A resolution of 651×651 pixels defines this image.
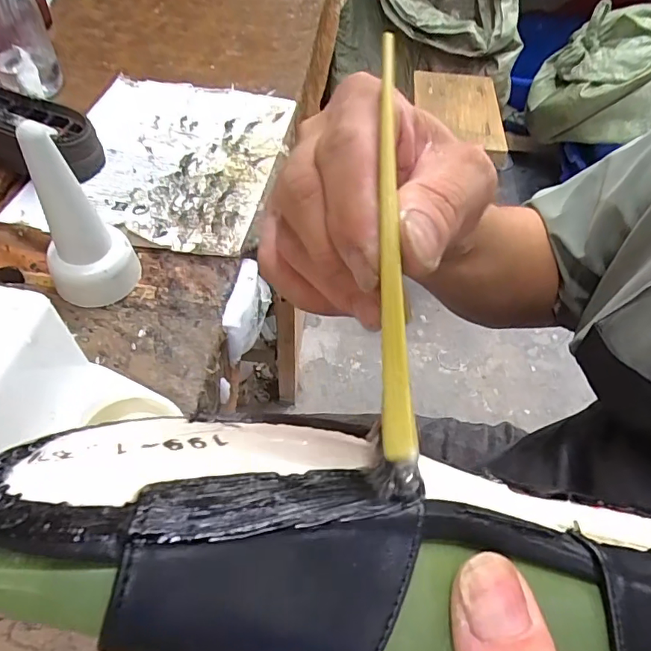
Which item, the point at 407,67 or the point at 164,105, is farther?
the point at 407,67

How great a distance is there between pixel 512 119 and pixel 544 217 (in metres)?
1.38

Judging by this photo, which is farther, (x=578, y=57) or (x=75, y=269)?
(x=578, y=57)

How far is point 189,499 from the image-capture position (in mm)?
106

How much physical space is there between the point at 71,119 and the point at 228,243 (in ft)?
0.74

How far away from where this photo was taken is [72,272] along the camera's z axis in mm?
402

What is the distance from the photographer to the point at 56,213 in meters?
0.36

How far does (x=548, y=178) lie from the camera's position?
5.641 ft

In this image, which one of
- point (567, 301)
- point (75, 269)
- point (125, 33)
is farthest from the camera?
point (125, 33)

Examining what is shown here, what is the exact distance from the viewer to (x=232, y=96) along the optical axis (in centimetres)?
62.8

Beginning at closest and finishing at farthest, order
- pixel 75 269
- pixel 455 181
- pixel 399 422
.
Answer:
pixel 399 422, pixel 455 181, pixel 75 269

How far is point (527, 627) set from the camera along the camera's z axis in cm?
11.3

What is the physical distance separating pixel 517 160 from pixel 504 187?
111 millimetres

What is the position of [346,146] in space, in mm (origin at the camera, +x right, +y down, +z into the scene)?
(6, -51, 140)

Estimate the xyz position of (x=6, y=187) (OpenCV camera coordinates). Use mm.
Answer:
(-316, -137, 488)

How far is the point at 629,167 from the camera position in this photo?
29.6 cm

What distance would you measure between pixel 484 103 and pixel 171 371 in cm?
103.1

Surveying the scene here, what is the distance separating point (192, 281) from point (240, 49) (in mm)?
455

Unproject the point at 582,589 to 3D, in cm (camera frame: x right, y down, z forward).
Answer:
(7.0, 7.2, 13.5)

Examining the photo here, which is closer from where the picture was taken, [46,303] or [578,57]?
[46,303]

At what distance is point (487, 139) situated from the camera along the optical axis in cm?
102.3

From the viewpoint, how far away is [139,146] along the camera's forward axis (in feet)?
1.84

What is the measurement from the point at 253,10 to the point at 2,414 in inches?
30.38
